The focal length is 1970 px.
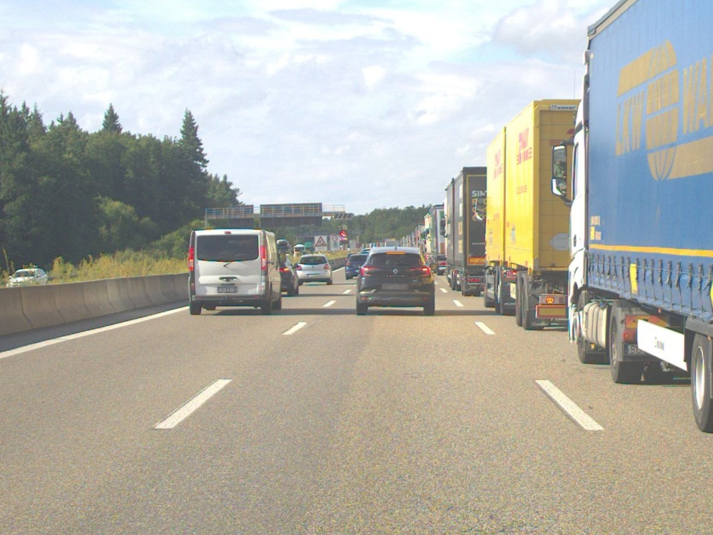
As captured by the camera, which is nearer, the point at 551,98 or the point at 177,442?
the point at 177,442

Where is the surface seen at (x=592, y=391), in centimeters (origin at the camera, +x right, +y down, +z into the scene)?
(245, 128, 2045)

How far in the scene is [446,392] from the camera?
20.6 m

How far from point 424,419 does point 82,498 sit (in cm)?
574

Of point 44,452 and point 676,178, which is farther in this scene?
point 676,178

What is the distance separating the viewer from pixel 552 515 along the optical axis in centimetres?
1126

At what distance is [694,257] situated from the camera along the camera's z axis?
1671cm

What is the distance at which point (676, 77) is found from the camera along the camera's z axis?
18.2m

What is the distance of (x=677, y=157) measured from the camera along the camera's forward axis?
59.0 ft

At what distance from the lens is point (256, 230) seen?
44390mm

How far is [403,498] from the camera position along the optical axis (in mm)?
11949

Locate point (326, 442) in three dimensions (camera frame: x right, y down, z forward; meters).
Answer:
(-0.23, 1.35, 15.36)

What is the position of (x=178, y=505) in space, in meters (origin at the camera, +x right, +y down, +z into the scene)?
(-1.05, 1.40, 11.68)

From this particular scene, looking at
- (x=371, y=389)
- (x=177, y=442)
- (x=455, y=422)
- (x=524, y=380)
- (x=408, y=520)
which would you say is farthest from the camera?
(x=524, y=380)

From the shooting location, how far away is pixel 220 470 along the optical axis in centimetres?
1365

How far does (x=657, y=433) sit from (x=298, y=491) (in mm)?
4708

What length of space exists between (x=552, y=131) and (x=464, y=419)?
16.2 m

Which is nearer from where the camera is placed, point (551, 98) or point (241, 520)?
point (241, 520)

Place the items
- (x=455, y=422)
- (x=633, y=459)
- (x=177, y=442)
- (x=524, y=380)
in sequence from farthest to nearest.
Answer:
(x=524, y=380) → (x=455, y=422) → (x=177, y=442) → (x=633, y=459)

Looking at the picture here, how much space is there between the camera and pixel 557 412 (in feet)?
59.4

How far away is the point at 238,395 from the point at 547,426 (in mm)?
4403

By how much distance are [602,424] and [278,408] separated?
11.6ft

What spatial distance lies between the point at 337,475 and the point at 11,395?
8.06 meters
